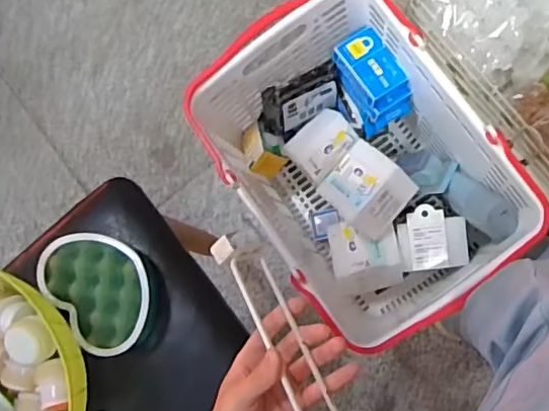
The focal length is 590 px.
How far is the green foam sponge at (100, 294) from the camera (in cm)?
56.0
